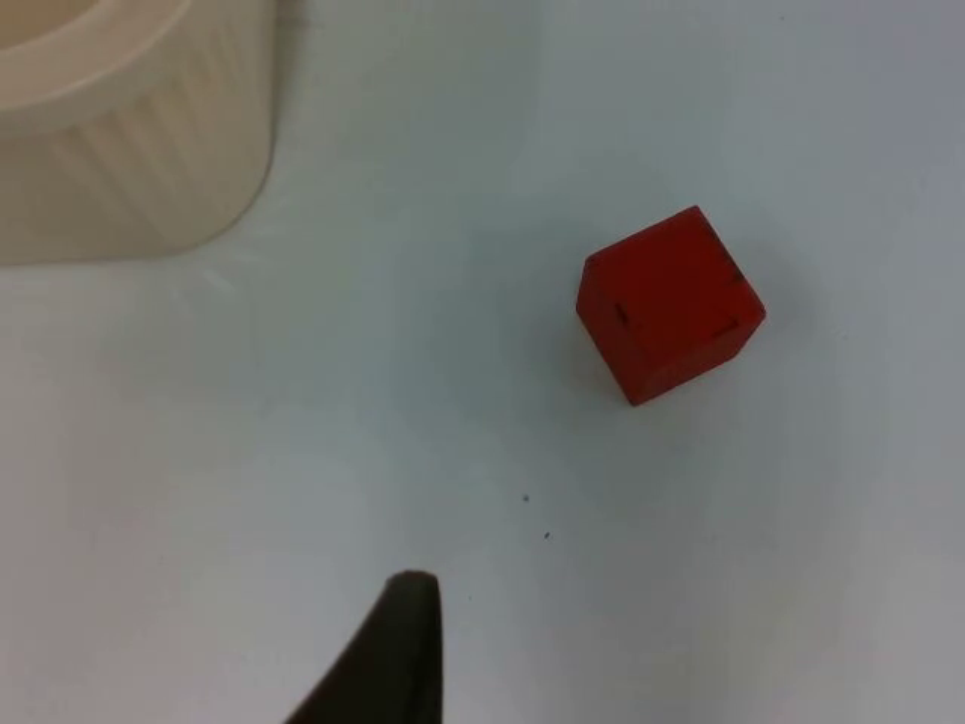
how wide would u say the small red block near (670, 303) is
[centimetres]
6.7 centimetres.
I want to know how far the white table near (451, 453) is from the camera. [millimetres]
374 millimetres.
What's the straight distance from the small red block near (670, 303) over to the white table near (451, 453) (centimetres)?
10.6 centimetres.
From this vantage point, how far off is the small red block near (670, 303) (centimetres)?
33.7 centimetres.
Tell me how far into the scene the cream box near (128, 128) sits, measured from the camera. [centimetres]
29.9 centimetres.
